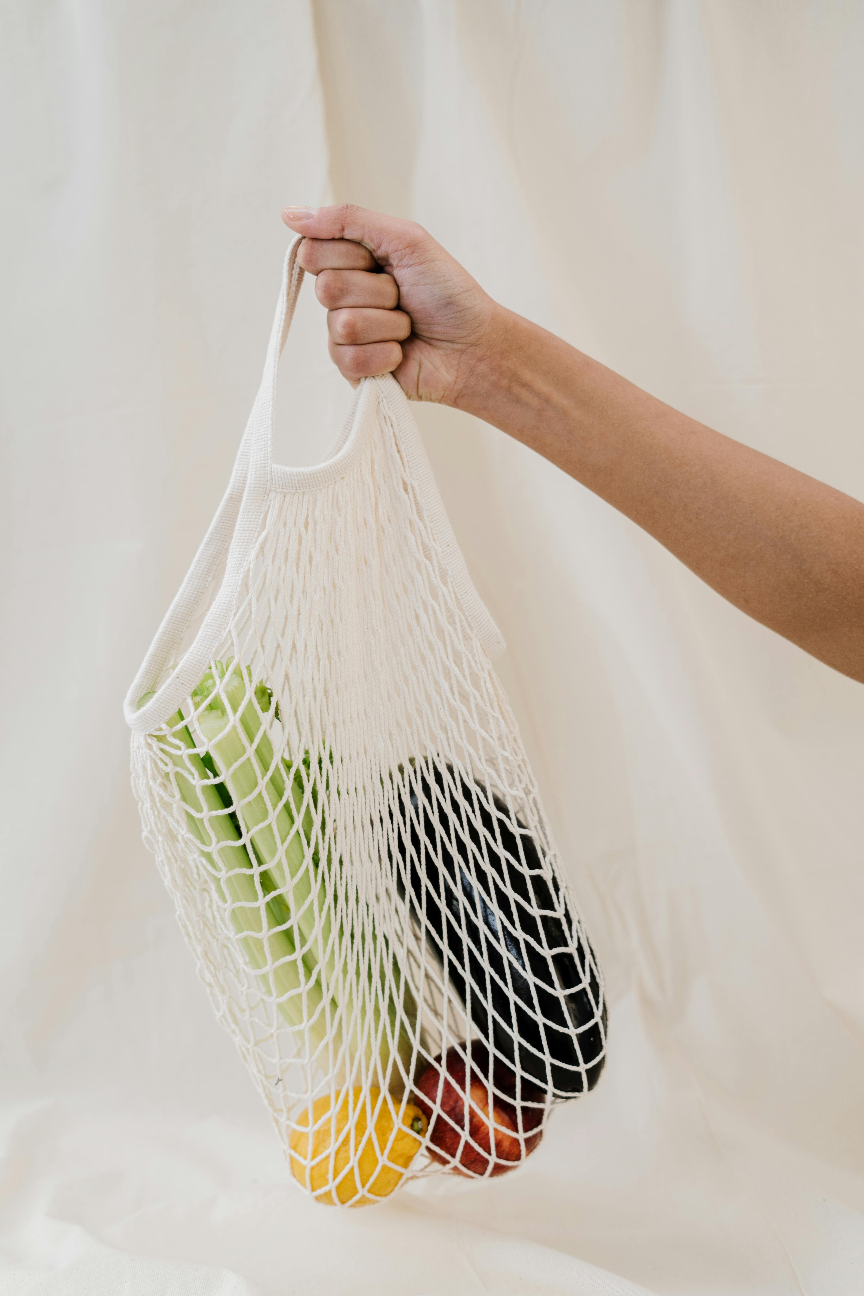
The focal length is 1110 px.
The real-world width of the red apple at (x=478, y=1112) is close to 70 mm.
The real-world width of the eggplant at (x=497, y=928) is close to 72 mm.
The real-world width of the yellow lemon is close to 58 mm.
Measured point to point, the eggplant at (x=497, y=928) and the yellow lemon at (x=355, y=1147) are 133 mm apart.
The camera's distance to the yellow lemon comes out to 565 mm.
